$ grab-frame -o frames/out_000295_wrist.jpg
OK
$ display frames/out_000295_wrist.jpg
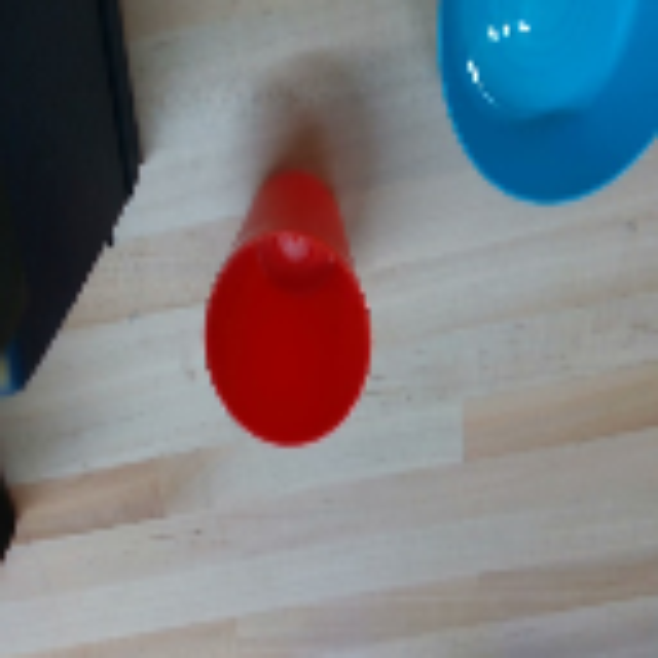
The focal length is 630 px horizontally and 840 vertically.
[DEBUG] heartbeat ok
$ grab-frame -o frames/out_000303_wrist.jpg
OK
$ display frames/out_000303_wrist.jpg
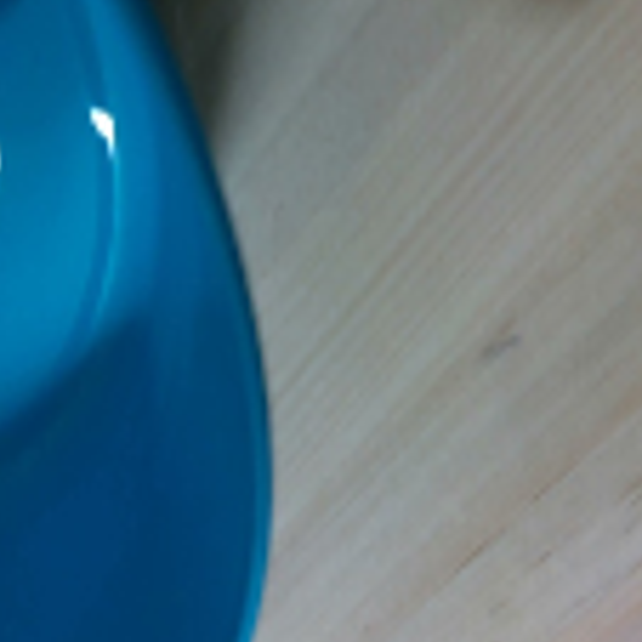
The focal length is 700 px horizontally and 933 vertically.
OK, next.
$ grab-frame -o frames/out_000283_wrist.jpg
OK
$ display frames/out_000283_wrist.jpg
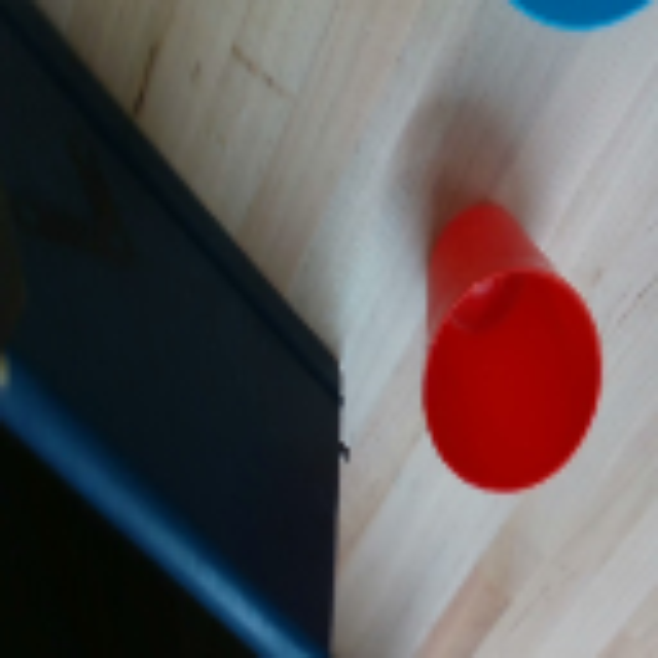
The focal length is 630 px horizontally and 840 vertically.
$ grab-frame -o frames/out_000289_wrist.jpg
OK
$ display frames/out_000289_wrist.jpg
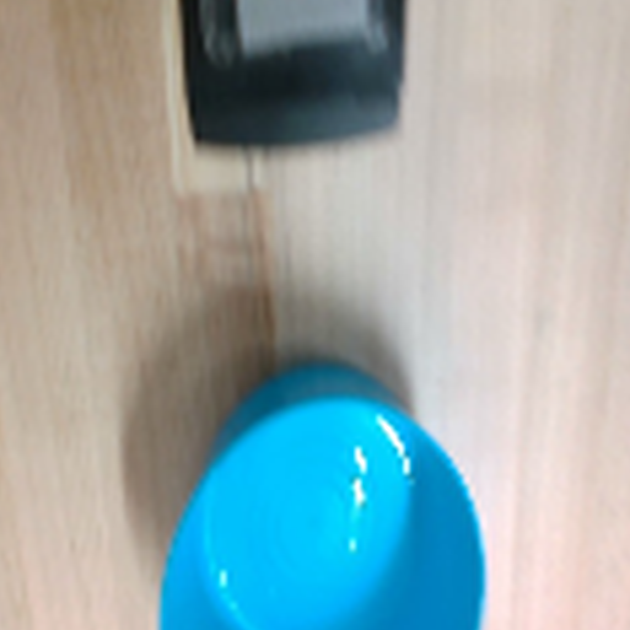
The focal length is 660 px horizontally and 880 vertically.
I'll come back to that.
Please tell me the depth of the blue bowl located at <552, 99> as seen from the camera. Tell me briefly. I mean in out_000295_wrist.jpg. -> Around 0.329 metres.
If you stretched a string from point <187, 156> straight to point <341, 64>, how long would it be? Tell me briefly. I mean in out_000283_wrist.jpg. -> Just about 0.084 metres.
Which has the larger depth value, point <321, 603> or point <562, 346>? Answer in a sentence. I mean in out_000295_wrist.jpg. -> That's point <321, 603>.
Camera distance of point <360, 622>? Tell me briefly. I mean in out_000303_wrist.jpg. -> Estimated at 0.147 metres.
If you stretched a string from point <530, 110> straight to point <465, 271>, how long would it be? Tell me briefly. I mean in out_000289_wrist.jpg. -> Just about 0.048 metres.
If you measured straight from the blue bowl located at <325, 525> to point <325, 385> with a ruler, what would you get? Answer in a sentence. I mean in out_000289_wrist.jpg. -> That's roughly 0.061 metres.
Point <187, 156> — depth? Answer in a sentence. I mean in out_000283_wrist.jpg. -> It's roughly 0.320 metres from the lens.
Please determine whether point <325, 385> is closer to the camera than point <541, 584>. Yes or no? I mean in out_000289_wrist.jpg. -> yes
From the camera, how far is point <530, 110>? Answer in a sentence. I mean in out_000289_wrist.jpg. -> The depth is 0.238 metres.
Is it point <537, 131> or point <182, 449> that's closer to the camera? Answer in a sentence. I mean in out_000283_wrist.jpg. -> Point <182, 449> is nearer.
